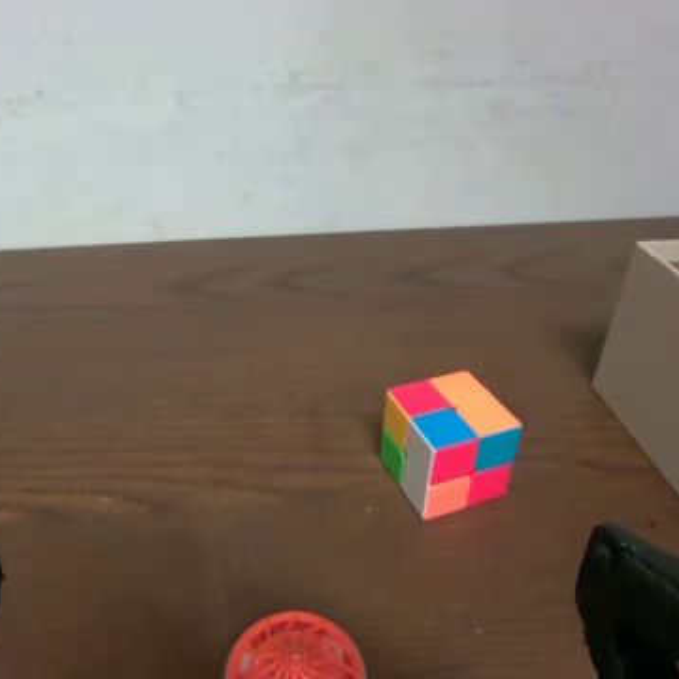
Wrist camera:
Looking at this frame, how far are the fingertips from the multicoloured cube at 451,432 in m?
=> 0.213
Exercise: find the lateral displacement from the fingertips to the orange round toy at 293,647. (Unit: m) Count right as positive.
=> +0.006
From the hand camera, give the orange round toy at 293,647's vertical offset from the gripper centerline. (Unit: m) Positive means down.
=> +0.132
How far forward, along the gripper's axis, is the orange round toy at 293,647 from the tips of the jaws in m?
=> 0.084
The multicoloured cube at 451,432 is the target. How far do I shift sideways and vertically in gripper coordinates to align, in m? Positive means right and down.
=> [+0.083, +0.095]
